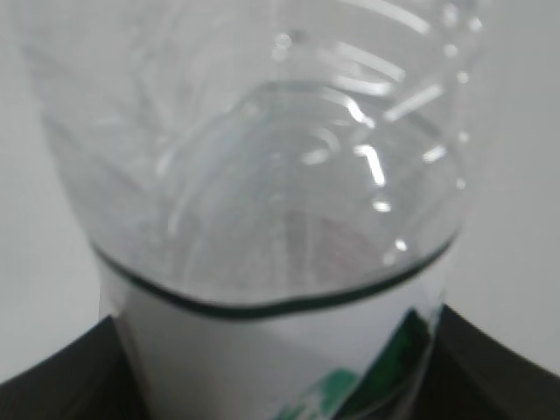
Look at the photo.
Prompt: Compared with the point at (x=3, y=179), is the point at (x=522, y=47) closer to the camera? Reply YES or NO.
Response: NO

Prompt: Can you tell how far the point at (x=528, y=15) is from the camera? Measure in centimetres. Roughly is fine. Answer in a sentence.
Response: The point at (x=528, y=15) sits 28 cm from the camera.

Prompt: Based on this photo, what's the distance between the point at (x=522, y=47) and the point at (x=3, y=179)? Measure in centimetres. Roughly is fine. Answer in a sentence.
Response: As the crow flies, the point at (x=522, y=47) to the point at (x=3, y=179) is 31 cm.

